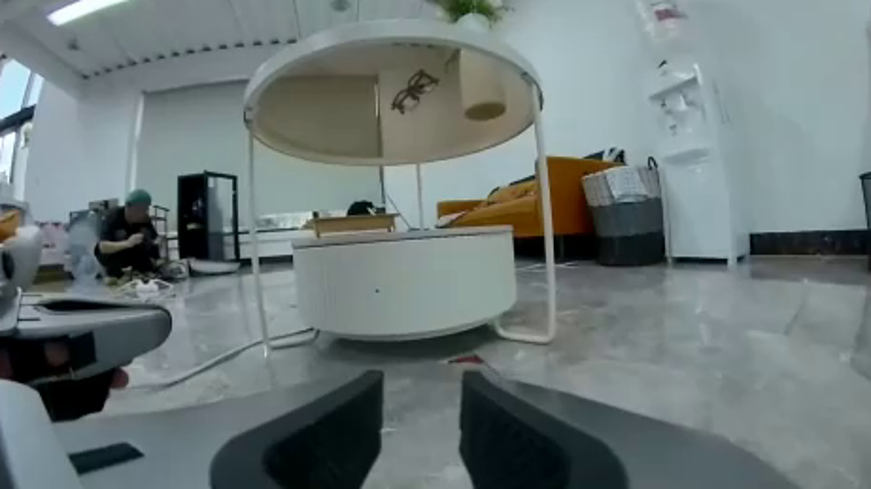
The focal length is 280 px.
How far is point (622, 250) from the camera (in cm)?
105.6
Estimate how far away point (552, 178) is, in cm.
130.4
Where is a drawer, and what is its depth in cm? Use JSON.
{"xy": [403, 282], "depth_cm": 38.7}
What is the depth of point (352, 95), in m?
0.467
